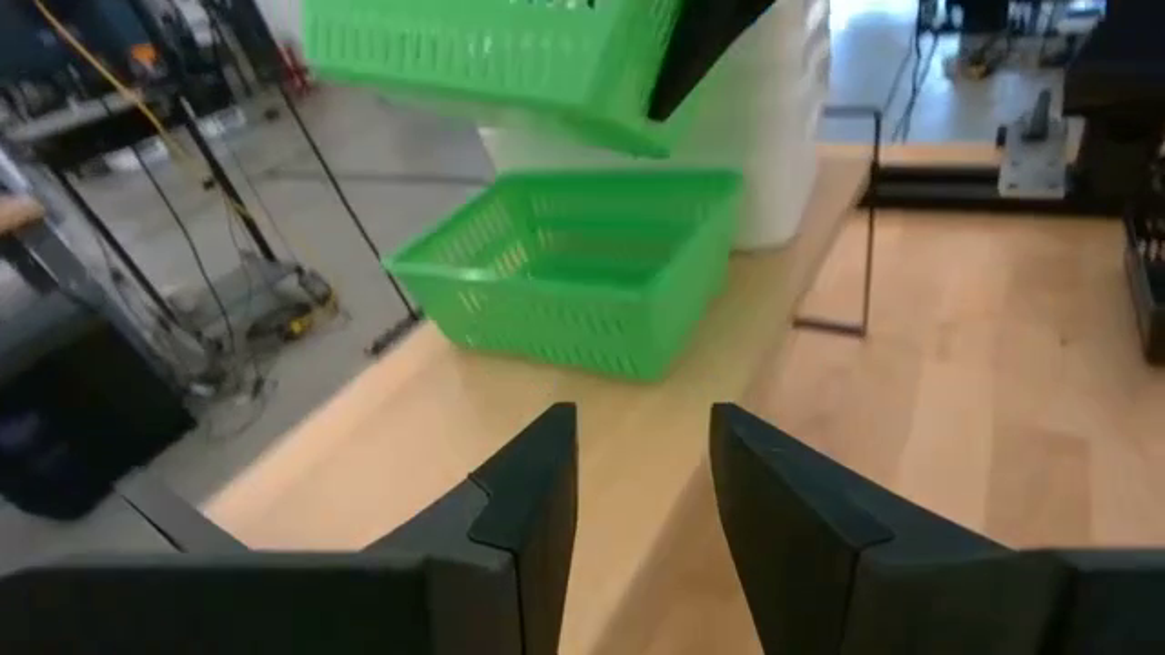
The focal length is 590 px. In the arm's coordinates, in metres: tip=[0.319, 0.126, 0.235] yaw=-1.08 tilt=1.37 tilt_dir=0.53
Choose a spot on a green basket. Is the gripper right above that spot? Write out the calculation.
Green basket: pixel (565, 299)
Spot straight below the gripper: below the picture
Gap right in the picture ≈ -0.027 m
Gap up in the picture ≈ 0.129 m
Picture right, in the arm's axes = (cos(yaw), sin(yaw)) = (cos(-1.08), sin(-1.08)) = (0.471, -0.882)
Picture up, in the arm's axes = (-sin(yaw), cos(yaw)) = (0.882, 0.471)
Move = gap right × picture right + gap up × picture up = -0.027 × (0.471, -0.882) + 0.129 × (0.882, 0.471) = (0.101, 0.085) m
New position = tip + move = (0.319, 0.126) + (0.101, 0.085) = (0.420, 0.211) m
Distance to move = √(0.101² + 0.085²) = 0.132 m
Lined up (within 0.02 m)? 0.132 ≥ 0.02, so no
